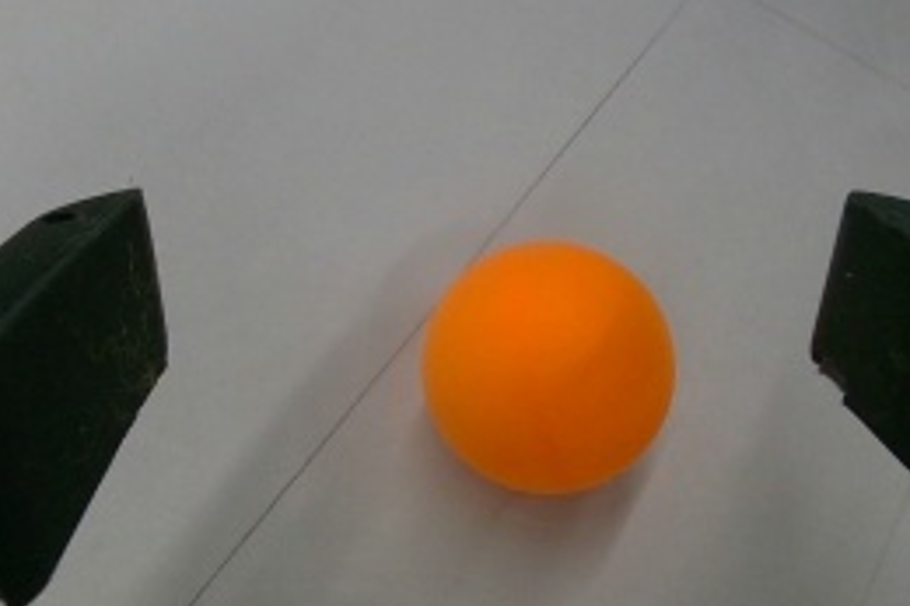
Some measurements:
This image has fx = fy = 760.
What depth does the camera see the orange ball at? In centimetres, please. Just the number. 10.6
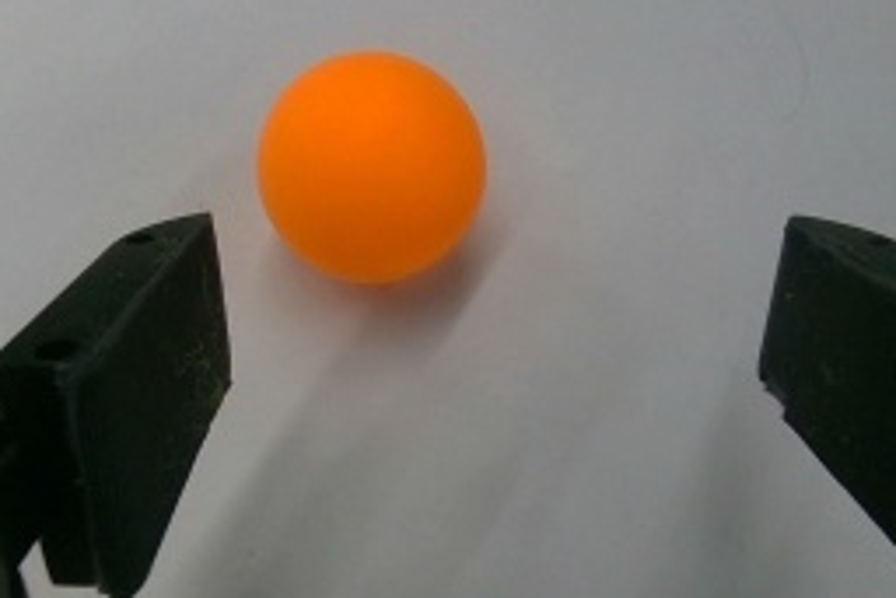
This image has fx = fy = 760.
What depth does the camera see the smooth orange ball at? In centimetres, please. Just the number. 12.0
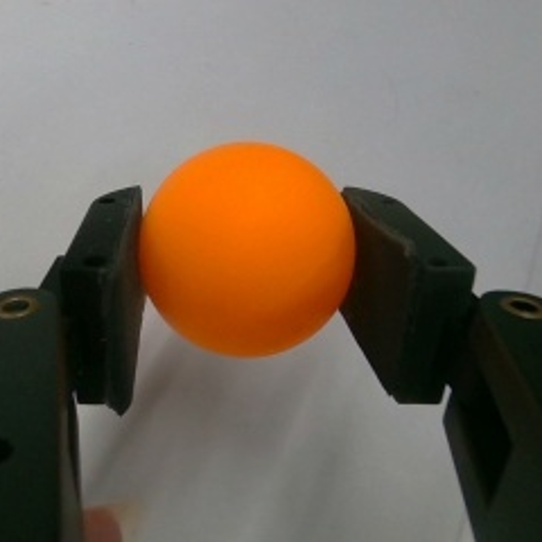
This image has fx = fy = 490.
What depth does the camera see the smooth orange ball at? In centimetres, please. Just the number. 8.8
